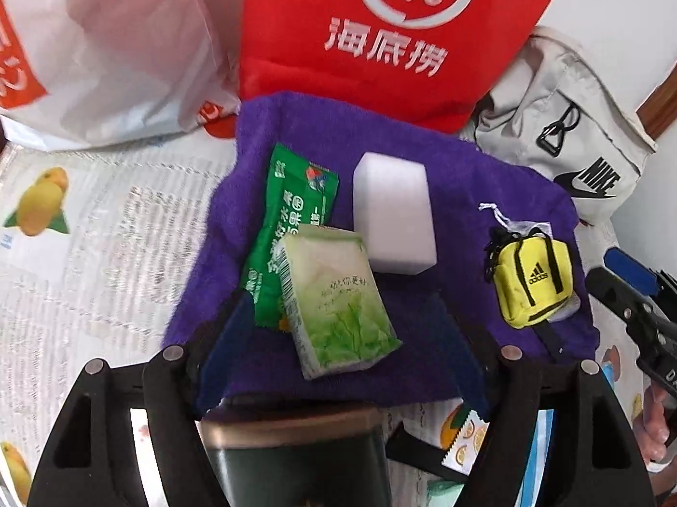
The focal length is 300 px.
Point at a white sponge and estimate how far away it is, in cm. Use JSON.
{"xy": [395, 214], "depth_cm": 19.2}
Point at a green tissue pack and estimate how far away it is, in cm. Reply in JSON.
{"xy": [338, 305], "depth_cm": 14.2}
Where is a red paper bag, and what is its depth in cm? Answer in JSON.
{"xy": [395, 2], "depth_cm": 16.5}
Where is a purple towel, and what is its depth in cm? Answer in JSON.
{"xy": [468, 180], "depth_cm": 24.9}
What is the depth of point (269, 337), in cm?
14.0
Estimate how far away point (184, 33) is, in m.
0.158
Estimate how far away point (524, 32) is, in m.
0.176
